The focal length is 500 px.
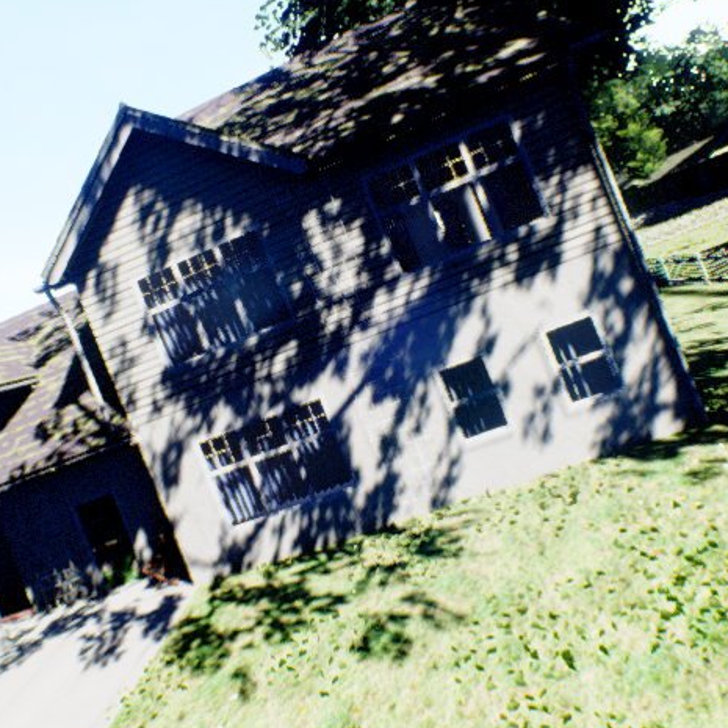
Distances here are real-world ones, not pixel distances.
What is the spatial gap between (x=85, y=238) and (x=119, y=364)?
265cm

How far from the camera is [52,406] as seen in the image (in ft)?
37.1

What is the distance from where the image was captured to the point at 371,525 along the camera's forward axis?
10.1 metres

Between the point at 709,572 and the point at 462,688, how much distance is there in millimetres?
3023

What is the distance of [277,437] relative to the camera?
10.4m

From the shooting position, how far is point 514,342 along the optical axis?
31.1ft

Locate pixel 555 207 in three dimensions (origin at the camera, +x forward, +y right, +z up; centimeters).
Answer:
(907, 336, 283)

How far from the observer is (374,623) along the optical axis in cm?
730

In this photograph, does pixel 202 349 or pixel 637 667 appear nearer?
pixel 637 667

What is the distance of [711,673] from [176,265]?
941 cm

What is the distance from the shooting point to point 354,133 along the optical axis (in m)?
8.96

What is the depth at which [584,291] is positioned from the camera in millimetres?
9268

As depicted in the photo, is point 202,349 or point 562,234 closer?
point 562,234

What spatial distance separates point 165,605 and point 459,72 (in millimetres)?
11839

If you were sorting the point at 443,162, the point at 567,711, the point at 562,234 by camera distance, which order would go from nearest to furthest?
the point at 567,711 → the point at 562,234 → the point at 443,162

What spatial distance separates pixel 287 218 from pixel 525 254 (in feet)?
14.6

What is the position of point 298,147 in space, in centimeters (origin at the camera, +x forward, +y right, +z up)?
(942, -131, 427)

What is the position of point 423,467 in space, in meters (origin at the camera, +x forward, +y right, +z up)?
(9.89, 1.07, -1.91)

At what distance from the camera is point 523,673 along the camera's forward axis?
5731 mm

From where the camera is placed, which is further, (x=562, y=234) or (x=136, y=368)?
(x=136, y=368)

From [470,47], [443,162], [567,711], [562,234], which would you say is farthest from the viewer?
[443,162]

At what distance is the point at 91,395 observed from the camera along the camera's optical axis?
1109cm

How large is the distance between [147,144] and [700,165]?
192 feet
